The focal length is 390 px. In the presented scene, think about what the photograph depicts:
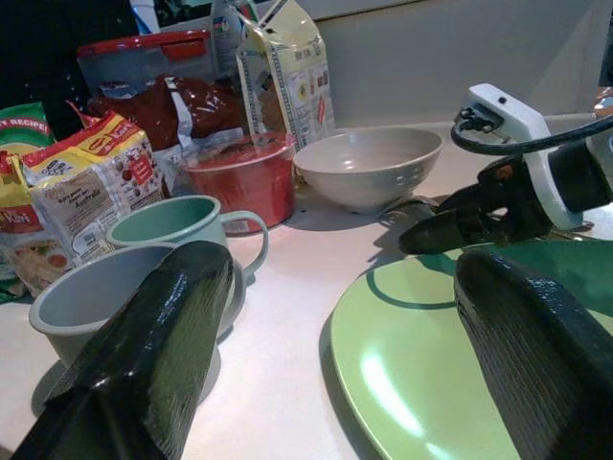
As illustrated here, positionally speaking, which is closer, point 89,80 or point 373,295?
point 373,295

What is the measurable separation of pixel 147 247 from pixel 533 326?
0.716 ft

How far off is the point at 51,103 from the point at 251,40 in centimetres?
23.3

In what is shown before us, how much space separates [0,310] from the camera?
1.145ft

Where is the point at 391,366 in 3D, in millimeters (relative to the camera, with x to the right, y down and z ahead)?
(46, 75, 216)

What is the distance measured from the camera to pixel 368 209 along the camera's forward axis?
385 millimetres

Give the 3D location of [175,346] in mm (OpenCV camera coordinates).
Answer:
(-23, 19, 66)

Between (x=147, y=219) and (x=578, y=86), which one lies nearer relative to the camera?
(x=147, y=219)

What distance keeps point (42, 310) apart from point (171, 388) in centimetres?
16.9

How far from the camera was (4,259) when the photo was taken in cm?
33.5

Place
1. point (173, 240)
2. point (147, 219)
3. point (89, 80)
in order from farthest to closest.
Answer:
point (89, 80), point (147, 219), point (173, 240)

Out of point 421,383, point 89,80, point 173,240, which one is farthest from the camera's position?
point 89,80

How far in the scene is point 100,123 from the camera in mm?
371

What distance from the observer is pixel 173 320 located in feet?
0.215

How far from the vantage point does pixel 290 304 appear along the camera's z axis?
0.287 m

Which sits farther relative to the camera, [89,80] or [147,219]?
[89,80]

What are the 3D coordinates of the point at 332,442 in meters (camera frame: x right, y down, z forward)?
(0.011, 0.101, 0.186)

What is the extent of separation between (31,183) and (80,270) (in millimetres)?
116

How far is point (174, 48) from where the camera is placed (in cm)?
48.0

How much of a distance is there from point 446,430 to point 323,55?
18.96 inches

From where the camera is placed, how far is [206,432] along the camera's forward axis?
0.656ft

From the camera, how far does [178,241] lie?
0.248 metres

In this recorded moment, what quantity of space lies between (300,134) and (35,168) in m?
0.279
